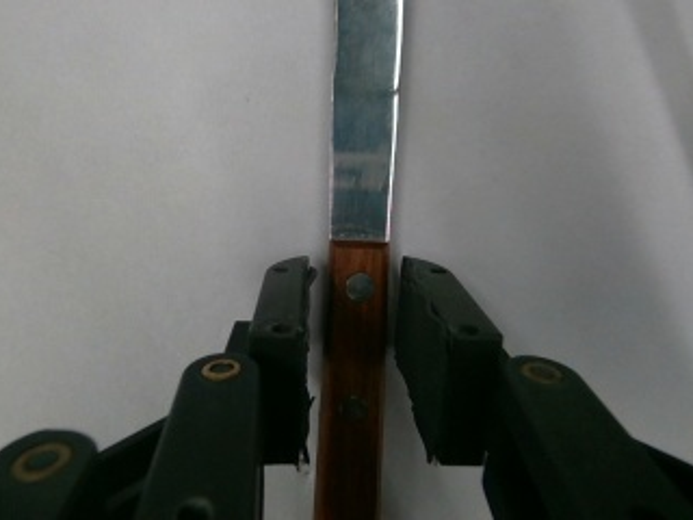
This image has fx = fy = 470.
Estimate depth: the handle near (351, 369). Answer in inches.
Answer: approximately 3.7 in
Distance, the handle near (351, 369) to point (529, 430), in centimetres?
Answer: approximately 4.1 cm
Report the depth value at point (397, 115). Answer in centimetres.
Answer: approximately 10.4 cm
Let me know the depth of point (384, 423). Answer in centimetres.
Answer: approximately 9.6 cm
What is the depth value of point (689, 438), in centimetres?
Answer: approximately 12.1 cm
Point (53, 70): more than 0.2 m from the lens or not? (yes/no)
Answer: no
